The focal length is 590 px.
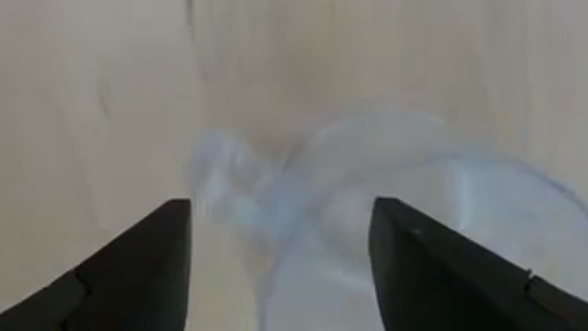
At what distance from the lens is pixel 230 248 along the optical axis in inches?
8.38

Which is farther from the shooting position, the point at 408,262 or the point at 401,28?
the point at 401,28

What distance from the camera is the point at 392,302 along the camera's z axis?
98 millimetres

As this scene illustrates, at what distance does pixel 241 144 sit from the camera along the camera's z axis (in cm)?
20.4

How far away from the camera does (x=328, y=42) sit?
0.197 meters

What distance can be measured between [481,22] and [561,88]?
35mm

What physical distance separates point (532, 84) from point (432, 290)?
0.469 feet

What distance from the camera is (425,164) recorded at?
0.209m

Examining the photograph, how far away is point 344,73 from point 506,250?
0.282 ft

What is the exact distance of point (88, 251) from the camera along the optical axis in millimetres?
210

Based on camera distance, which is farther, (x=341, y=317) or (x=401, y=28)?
(x=341, y=317)

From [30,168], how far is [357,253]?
0.121 metres

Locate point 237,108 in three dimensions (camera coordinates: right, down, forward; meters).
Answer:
(-0.020, -0.020, 0.200)

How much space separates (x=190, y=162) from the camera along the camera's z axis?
204 millimetres

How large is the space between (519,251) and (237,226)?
10.0 centimetres

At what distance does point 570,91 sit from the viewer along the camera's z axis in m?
0.206

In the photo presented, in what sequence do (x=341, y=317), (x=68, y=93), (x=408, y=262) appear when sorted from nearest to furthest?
1. (x=408, y=262)
2. (x=68, y=93)
3. (x=341, y=317)

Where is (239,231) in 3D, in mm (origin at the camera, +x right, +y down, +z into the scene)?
(-20, 24, 211)

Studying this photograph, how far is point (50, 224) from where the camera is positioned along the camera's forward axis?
20.7cm

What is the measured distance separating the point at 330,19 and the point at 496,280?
5.31 inches

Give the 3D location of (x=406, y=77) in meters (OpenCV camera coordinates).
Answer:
(0.037, -0.030, 0.201)

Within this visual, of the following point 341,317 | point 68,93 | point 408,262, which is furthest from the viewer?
point 341,317
